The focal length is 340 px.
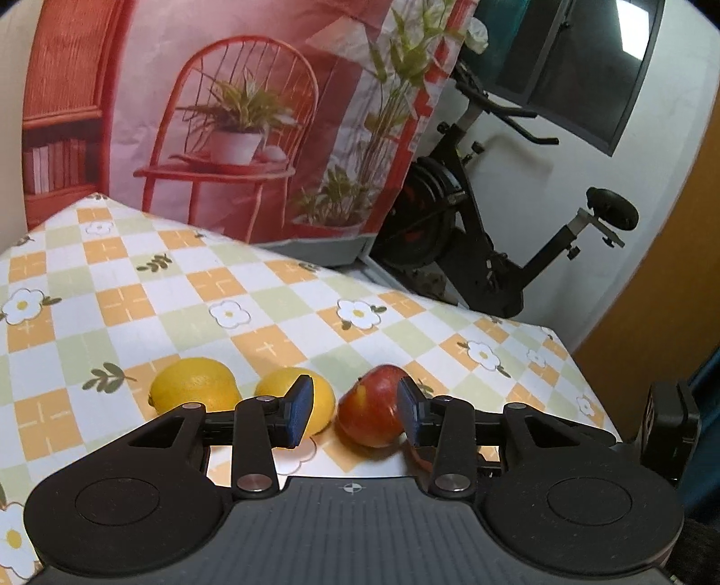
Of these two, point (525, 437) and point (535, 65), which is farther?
point (535, 65)

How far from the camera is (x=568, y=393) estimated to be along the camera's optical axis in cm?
42.3

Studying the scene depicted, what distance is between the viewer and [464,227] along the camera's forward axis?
1244 millimetres

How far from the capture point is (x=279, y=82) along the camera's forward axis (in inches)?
26.62

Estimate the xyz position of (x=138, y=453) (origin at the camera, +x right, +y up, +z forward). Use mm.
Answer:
(-51, -35, 62)

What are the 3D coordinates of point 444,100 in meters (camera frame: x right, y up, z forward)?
(0.373, 0.832, 1.155)

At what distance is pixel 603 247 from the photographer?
1060mm

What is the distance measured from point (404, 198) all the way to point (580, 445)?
53.94 inches

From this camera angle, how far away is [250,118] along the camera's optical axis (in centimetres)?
70.3

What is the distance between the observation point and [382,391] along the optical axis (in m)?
0.246

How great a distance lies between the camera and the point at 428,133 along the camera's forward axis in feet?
4.033

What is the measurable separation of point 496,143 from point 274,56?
3.504 feet

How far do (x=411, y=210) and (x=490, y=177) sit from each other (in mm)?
420

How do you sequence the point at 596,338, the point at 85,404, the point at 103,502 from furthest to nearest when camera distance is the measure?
the point at 596,338 → the point at 85,404 → the point at 103,502

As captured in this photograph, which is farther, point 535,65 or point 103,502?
point 535,65

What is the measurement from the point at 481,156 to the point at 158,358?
1514 mm

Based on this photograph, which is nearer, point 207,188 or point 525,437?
point 525,437

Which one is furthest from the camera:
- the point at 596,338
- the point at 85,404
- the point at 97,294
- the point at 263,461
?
the point at 596,338

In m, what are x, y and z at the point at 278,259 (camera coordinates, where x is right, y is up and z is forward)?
(-0.101, 0.060, 0.447)

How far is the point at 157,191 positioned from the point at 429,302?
0.655m

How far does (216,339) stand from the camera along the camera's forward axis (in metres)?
0.297

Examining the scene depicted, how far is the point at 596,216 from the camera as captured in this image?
2.822 ft

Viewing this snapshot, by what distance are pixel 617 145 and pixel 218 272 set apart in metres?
1.453
